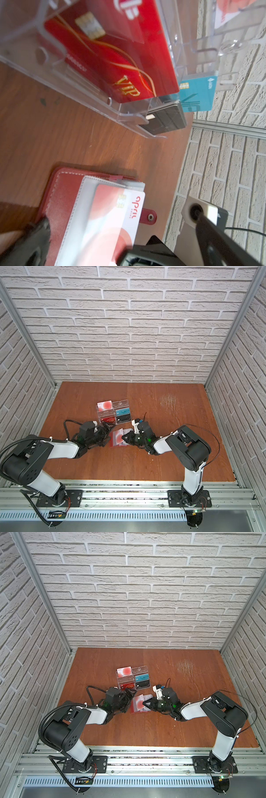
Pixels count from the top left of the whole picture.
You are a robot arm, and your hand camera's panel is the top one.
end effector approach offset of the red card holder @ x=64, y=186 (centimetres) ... 1.4
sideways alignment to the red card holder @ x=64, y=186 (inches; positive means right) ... -1.5
